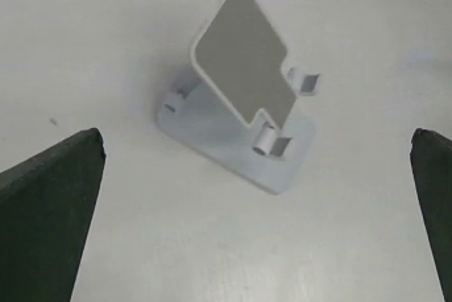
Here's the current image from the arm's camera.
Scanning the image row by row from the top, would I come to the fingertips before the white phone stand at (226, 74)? No
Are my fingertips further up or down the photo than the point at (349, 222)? Up
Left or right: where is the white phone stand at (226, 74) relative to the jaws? Left
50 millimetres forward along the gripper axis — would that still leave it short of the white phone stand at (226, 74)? Yes
